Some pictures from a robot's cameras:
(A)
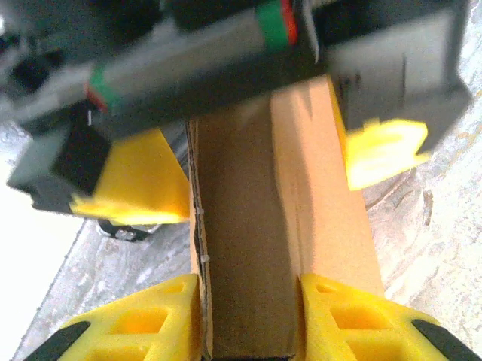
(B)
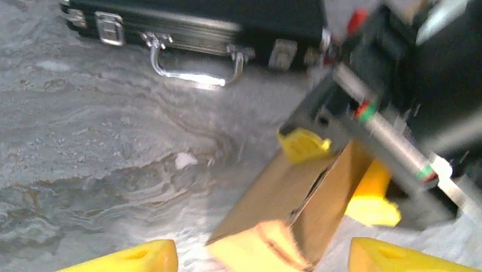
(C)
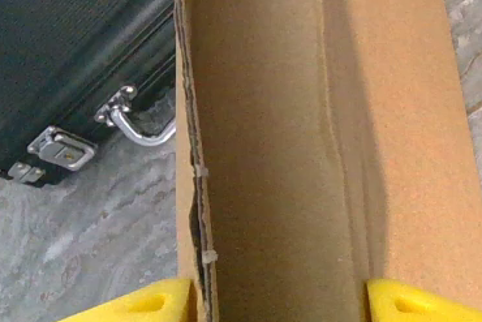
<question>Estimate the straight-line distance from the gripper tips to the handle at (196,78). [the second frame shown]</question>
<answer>I estimate 30.3 cm.</answer>
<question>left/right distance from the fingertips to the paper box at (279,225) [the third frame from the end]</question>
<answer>About 0.9 cm to the right.</answer>
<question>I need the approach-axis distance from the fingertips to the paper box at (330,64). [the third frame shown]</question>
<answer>3.2 cm more.</answer>
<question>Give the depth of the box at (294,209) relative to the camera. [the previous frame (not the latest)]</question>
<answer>14.7 cm or so.</answer>
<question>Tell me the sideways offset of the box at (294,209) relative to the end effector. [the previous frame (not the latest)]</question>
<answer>About 1.5 cm to the right, I think.</answer>
